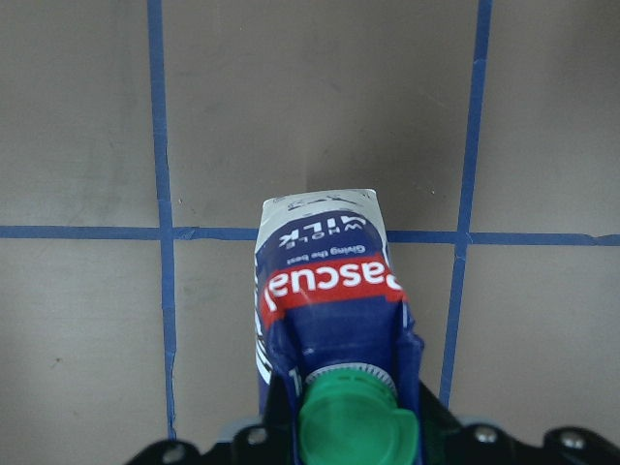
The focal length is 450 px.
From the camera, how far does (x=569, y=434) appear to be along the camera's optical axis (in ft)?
0.349

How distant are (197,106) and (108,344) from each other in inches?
8.17

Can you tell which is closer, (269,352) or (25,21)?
(269,352)

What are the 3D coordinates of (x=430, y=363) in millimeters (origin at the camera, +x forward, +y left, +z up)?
(391, -103, -114)

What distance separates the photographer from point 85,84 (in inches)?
12.80

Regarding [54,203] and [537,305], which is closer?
[54,203]

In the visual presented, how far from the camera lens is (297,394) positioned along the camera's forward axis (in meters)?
0.133

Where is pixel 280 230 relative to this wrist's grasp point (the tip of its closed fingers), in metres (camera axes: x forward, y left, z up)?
(0.027, 0.025, 0.059)

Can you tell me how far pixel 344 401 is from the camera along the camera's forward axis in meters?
0.124

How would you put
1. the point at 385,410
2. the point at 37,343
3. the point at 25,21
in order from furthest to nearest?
1. the point at 37,343
2. the point at 25,21
3. the point at 385,410

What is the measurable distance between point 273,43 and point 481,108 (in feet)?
0.536

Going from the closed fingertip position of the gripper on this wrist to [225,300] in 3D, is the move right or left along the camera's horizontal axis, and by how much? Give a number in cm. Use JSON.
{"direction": "left", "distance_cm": 8.3}

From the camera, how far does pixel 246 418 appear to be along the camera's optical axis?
0.394 metres

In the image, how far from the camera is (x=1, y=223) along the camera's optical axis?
345mm

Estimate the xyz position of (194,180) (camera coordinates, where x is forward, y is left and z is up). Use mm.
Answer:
(345, 90, 40)

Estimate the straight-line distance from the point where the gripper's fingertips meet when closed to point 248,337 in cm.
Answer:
22.8

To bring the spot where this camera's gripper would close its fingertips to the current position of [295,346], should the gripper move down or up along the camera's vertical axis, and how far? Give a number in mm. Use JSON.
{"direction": "up", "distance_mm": 23}

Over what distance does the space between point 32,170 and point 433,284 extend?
325mm

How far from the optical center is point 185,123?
335 millimetres

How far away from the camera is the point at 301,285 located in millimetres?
145

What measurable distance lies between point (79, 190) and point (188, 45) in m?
0.136

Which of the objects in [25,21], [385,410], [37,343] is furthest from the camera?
[37,343]

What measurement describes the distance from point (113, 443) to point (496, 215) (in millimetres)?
379

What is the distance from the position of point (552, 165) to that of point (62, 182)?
1.245 feet

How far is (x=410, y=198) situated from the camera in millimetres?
356

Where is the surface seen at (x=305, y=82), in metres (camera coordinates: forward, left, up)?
(0.332, 0.005, 0.110)

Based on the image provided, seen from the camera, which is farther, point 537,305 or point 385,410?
point 537,305
